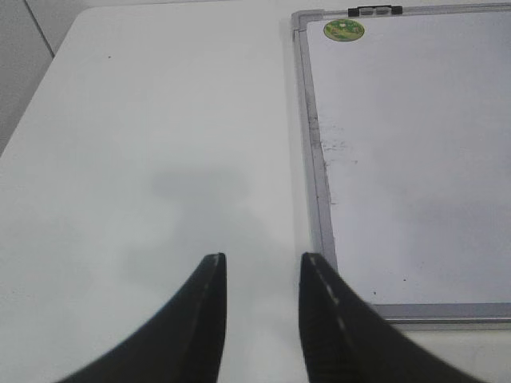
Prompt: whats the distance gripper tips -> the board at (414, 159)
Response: ~331 millimetres.

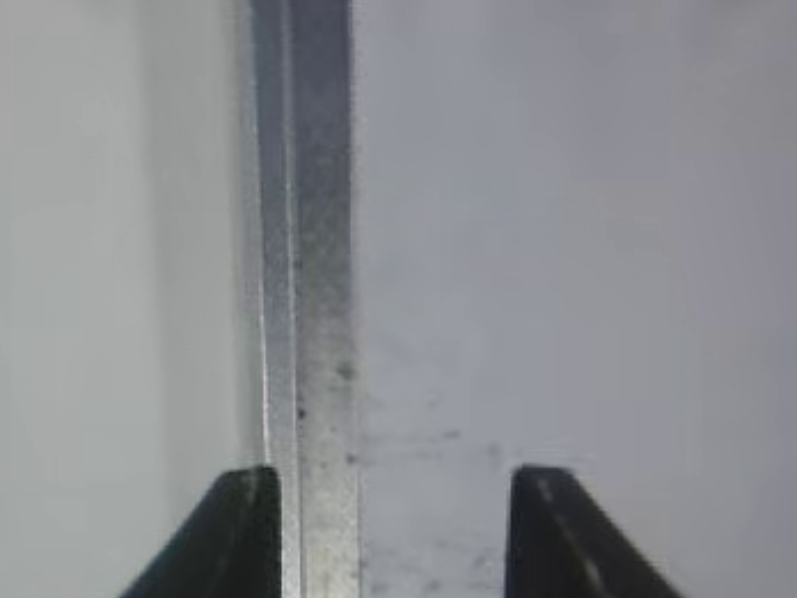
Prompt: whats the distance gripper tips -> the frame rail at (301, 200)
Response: ~84 millimetres.

